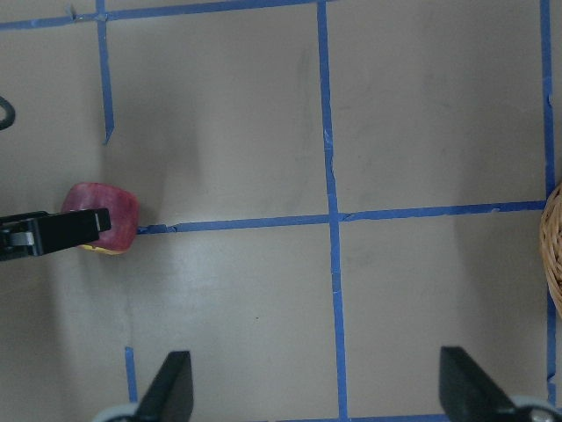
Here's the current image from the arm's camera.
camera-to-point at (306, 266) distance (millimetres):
459
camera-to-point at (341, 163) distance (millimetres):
448
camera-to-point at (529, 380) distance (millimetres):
459
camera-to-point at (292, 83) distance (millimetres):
443
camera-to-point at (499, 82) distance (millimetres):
434
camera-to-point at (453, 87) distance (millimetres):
436
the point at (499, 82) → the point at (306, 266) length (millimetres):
288
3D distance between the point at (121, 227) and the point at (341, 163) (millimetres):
239
